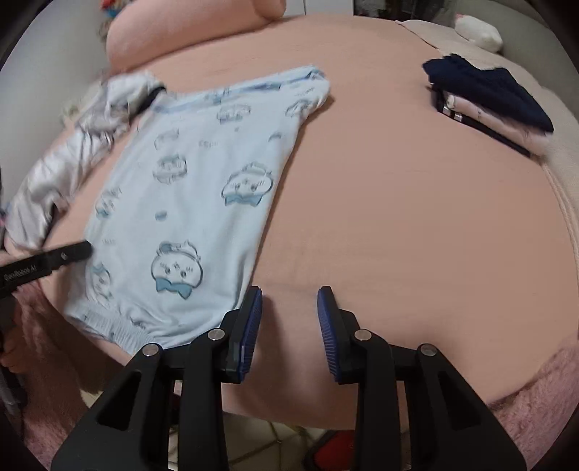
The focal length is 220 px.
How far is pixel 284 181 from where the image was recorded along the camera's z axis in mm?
187

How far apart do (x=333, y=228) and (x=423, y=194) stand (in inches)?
3.62

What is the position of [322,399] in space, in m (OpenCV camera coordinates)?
(0.021, 0.099, 0.113)

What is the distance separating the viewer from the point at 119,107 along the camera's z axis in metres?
0.26

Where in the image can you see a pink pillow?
(188,33)

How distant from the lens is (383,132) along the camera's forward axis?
20.8 cm

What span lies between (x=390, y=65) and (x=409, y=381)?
0.48 meters

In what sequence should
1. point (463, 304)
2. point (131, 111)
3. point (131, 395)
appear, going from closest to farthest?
point (131, 395) < point (463, 304) < point (131, 111)

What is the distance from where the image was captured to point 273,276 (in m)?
0.15

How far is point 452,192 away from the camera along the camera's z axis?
0.550ft

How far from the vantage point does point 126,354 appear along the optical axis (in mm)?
133

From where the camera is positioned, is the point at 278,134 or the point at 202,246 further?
the point at 278,134

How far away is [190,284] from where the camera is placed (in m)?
0.15

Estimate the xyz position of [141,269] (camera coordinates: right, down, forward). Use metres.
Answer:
(-0.123, 0.025, 0.156)

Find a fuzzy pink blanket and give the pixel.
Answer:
(535, 395)

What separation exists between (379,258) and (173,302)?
150 mm

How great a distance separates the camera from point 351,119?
22.0 cm

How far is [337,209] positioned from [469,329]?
142 mm
